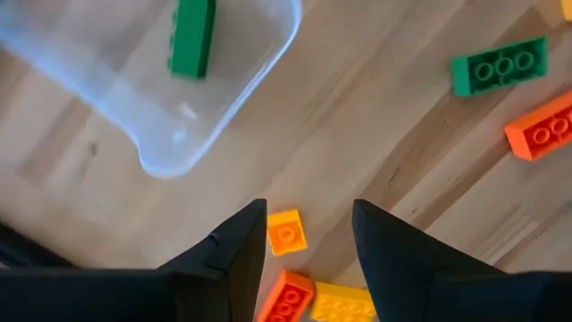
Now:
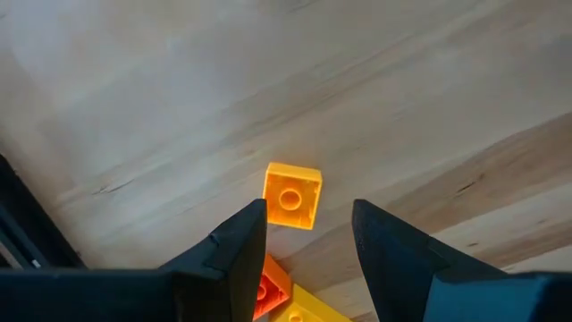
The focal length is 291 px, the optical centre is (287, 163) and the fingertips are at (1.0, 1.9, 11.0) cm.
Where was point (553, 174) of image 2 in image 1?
[439, 149]
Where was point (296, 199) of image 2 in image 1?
[289, 233]
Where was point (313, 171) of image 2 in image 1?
[293, 212]
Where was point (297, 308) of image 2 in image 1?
[322, 296]
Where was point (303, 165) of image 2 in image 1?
[286, 210]
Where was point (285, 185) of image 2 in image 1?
[279, 228]
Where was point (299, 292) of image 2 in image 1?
[321, 286]
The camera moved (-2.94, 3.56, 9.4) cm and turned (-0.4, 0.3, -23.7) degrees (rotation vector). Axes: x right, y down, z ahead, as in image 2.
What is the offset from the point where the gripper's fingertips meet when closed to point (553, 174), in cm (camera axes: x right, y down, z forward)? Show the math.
Same point in image 1: (439, 149)
Lens distortion: small
With the camera's turn undone = (439, 149) rotated by (0.4, -0.3, 23.7) degrees = (430, 209)
Disparity in x = 430 − 553 = -123 px
Pixels from centre = 430 − 287 = 143 px
Depth = (focal length × move right − pixels from centre × move ahead) ÷ disparity = (291 × (-2.94) − 143 × 9.4) ÷ (-123) = (-855.54 − 1344.2) ÷ (-123) = -2199.74 ÷ (-123) = 17.9 cm
Right of the camera ≈ 16.6 cm
Down from the camera ≈ 0.7 cm
From the fingertips = (right, down, depth) − fingertips = (16.6, 0.7, 17.9) − (1.0, 1.9, 11.0) = (15.6, -1.2, 6.9) cm
Between the fingers? no
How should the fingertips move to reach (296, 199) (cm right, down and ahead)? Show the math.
Same point in image 1: (289, 233)
Lens distortion: small
With the camera's turn undone = (289, 233) rotated by (0.4, -0.3, 23.7) degrees = (260, 226)
Disparity in x = 260 − 296 = -36 px
Pixels from centre = 260 − 287 = -27 px
Depth = (focal length × move right − pixels from centre × move ahead) ÷ disparity = (291 × (-2.94) − (-27) × 9.4) ÷ (-36) = (-855.54 − (-253.8)) ÷ (-36) = -601.74 ÷ (-36) = 16.7 cm
Right of the camera = (x − centre x) × depth ÷ focal length = (296 − 287) × 16.7 ÷ 291 = 0.5 cm
Down from the camera = (y − centre y) × depth ÷ focal length = (199 − 163) × 16.7 ÷ 291 = 2.1 cm
From the fingertips = (right, down, depth) − fingertips = (0.5, 2.1, 16.7) − (1.0, 1.9, 11.0) = (-0.5, 0.2, 5.7) cm
Between the fingers? no
